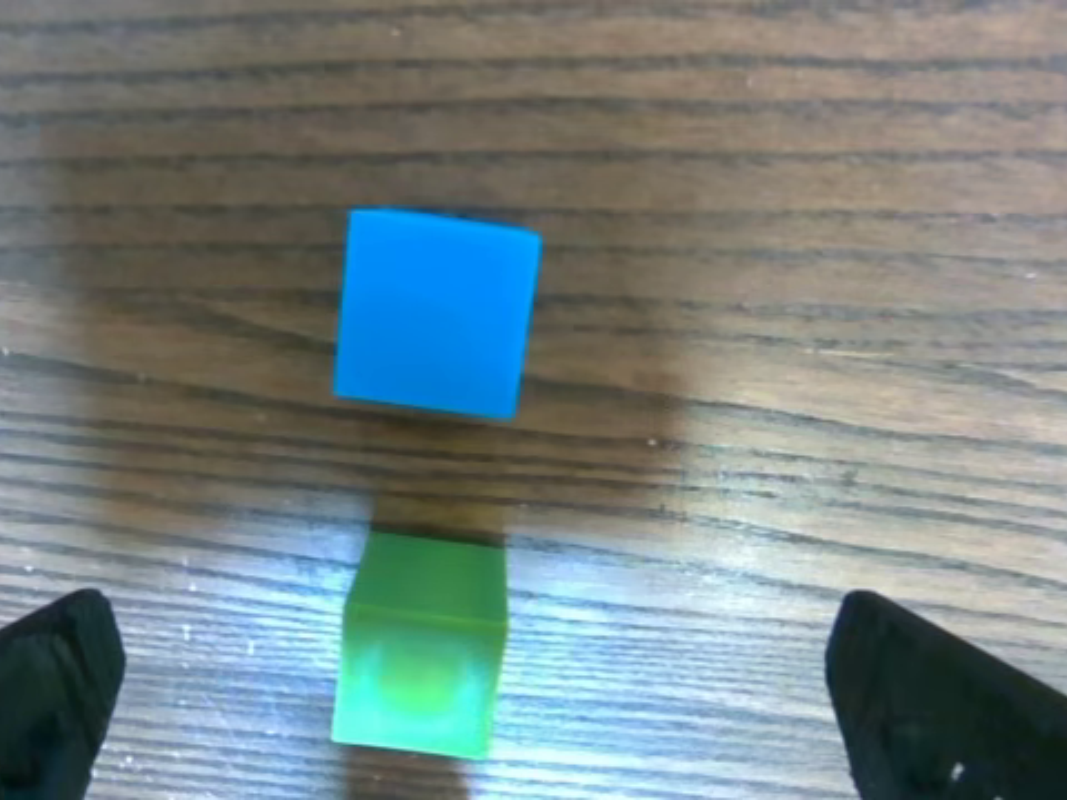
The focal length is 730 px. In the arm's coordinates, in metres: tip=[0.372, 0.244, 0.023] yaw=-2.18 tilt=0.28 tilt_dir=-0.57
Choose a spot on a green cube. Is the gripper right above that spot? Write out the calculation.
Green cube: at (421, 645)
Spot straight below the gripper: (469, 550)
Offset right in the picture ≈ -0.007 m
Offset up in the picture ≈ -0.010 m
Picture right, in the arm's axes = (cos(yaw), sin(yaw)) = (cos(-2.18), sin(-2.18)) = (-0.572, -0.820)
Picture up, in the arm's axes = (-sin(yaw), cos(yaw)) = (0.820, -0.572)
Move = offset right * picture right + offset up * picture up = -0.007 * (-0.572, -0.820) + (-0.010) * (0.820, -0.572) = (-0.004, 0.011) m
Target = tip + move = (0.372, 0.244) + (-0.004, 0.011) = (0.368, 0.255) m
Length of the move = sqrt((-0.004)^2 + 0.011^2) = 0.012 m
Lined up (within 0.02 m)? 0.012 < 0.02, so yes
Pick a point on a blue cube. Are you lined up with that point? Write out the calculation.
Blue cube: at (439, 312)
Spot straight below the gripper: (469, 550)
Offset right in the picture ≈ -0.005 m
Offset up in the picture ≈ 0.043 m
Picture right, in the arm's axes = (cos(yaw), sin(yaw)) = (cos(-2.18), sin(-2.18)) = (-0.572, -0.820)
Picture up, in the arm's axes = (-sin(yaw), cos(yaw)) = (0.820, -0.572)
Move = offset right * picture right + offset up * picture up = -0.005 * (-0.572, -0.820) + 0.043 * (0.820, -0.572) = (0.038, -0.020) m
Target = tip + move = (0.372, 0.244) + (0.038, -0.020) = (0.410, 0.224) m
Length of the move = sqrt(0.038^2 + (-0.020)^2) = 0.043 m
Lined up (within 0.02 m)? 0.043 >= 0.02, so no
